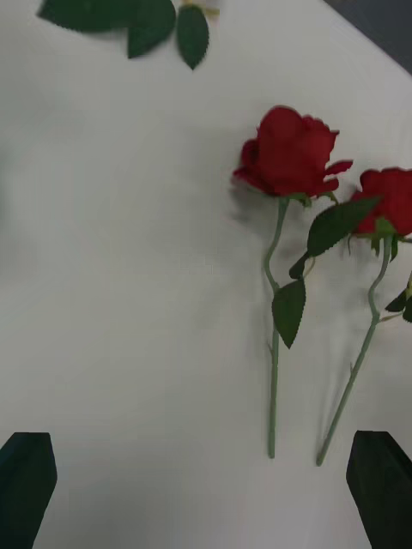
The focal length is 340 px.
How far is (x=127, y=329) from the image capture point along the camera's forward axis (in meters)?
0.265

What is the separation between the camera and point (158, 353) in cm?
27.6

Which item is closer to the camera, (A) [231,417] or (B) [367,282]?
(A) [231,417]

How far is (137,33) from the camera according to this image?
25.4 centimetres

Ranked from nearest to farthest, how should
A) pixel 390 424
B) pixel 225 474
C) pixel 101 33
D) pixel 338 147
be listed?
pixel 101 33, pixel 225 474, pixel 338 147, pixel 390 424

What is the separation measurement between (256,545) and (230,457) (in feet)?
0.335

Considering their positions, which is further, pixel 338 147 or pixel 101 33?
pixel 338 147

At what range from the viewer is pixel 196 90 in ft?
0.921

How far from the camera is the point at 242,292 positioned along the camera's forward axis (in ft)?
1.011

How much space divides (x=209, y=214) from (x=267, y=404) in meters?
0.191

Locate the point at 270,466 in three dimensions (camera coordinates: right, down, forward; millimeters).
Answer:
(66, 190, 330)

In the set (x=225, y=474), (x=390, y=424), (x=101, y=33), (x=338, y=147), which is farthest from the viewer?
(x=390, y=424)

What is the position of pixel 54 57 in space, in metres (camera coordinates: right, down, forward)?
(-0.105, -0.154, 0.234)

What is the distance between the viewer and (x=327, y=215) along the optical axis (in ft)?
0.888

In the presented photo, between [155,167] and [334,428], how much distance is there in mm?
323

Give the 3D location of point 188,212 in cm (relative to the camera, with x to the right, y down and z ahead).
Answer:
(-1.3, -5.2, 28.3)

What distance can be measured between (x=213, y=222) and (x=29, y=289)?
0.502 feet

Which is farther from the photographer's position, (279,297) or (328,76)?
(328,76)

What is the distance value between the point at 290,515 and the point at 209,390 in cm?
17.6

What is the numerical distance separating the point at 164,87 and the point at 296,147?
0.382 ft

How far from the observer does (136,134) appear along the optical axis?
0.262 meters

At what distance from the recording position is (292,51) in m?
0.320

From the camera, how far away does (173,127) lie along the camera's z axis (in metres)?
0.274
